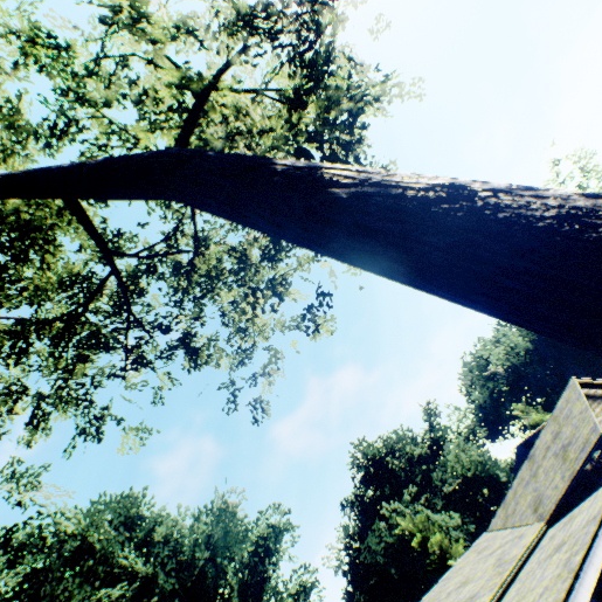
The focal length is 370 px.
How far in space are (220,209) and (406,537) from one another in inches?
1780

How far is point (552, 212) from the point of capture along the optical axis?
1381 mm

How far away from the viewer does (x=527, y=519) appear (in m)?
15.3

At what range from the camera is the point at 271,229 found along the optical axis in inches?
107

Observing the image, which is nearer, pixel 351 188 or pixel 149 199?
pixel 351 188

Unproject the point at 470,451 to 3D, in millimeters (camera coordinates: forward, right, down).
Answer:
(42912, 20608, 18254)

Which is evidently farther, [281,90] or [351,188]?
[281,90]

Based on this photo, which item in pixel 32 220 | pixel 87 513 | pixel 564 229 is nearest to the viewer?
pixel 564 229

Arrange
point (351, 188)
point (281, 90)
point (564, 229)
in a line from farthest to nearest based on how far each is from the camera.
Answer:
point (281, 90)
point (351, 188)
point (564, 229)

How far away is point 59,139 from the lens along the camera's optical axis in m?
8.61

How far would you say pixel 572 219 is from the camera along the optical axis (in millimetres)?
1325

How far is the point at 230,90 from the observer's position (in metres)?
6.39

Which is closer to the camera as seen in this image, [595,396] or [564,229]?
[564,229]

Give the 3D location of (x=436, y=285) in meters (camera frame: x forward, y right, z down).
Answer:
(1.79, 0.66, -0.07)

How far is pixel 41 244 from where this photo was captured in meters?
10.6

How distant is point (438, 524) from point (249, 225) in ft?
157

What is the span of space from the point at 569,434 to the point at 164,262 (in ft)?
57.3

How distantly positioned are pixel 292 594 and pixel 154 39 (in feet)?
137

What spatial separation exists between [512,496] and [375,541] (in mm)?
31019

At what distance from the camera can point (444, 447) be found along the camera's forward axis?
48.6 m

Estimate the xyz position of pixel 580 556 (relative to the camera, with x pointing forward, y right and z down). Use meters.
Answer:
(7.44, 6.12, 5.59)

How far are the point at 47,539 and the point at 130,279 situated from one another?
3374 centimetres

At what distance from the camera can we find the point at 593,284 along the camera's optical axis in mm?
1247
